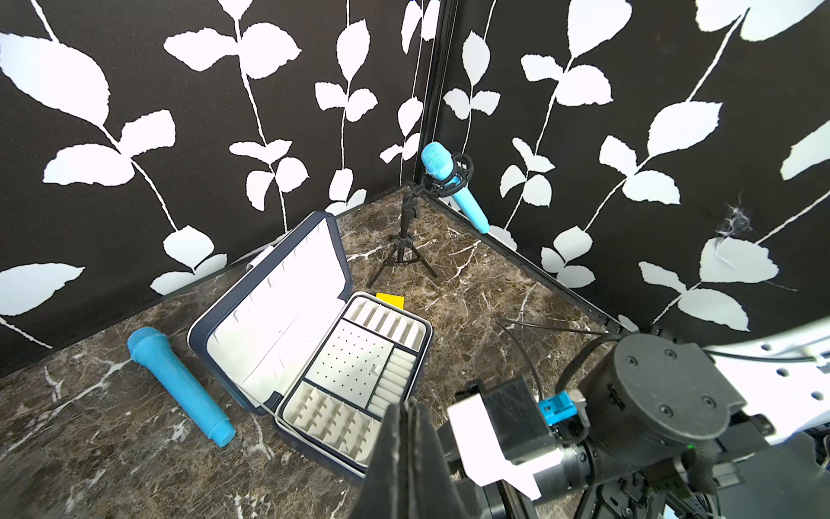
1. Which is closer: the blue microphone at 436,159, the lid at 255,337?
lid
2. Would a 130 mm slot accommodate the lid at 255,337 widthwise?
No
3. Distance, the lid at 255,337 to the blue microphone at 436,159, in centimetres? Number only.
35.8
